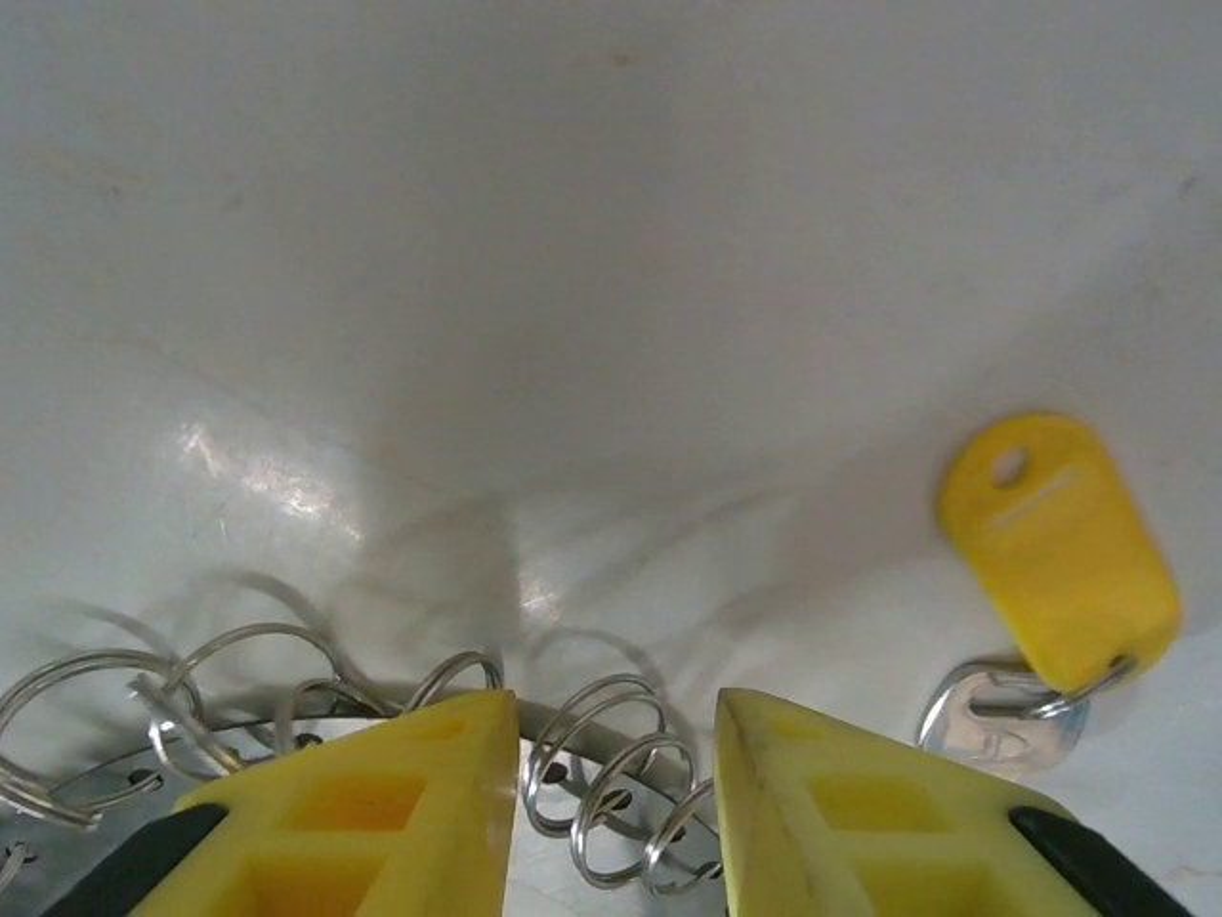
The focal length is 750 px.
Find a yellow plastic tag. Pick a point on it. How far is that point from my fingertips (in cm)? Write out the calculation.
Where the fingertips would meet: at (618, 727), depth ≈ 9.4 cm
Yellow plastic tag: at (1037, 511), depth ≈ 9.7 cm
Ahead = object depth − fingertip depth = 9.7 − 9.4 = 0.3 cm
Right of the fingertips ≈ 5.5 cm
Down from the fingertips ≈ -2.7 cm
Straight-line distance = √(ahead² + right² + down²) = √(0.3² + 5.5² + (-2.7)²) = 6.1 cm
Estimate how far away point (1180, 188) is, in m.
0.084
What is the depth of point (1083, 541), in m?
0.100
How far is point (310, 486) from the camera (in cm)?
9.0
